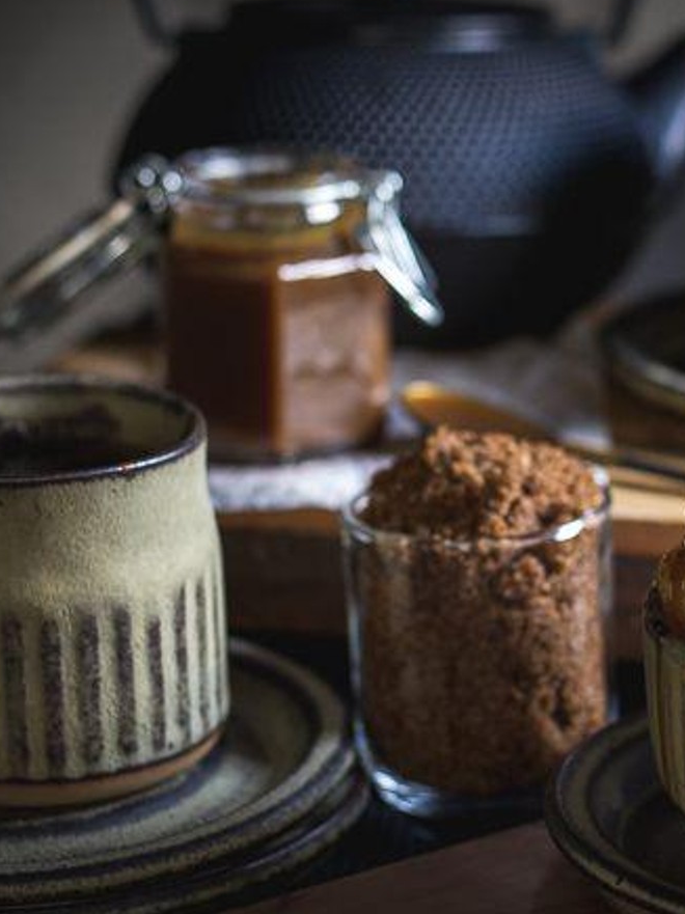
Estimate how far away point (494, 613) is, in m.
0.712
